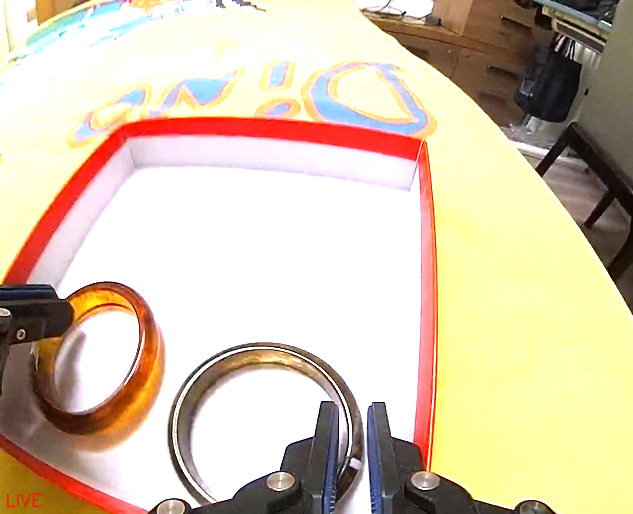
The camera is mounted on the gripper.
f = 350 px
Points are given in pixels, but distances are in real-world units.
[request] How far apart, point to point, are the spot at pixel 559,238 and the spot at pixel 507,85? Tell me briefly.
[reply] ~63.6 inches
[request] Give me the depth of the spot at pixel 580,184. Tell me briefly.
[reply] About 51.1 inches.
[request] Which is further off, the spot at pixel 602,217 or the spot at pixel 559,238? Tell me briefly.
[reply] the spot at pixel 602,217
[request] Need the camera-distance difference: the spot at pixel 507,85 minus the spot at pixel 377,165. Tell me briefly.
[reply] Close to 46.6 inches.
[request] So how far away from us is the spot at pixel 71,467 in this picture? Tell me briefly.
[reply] It's 4.1 inches away.
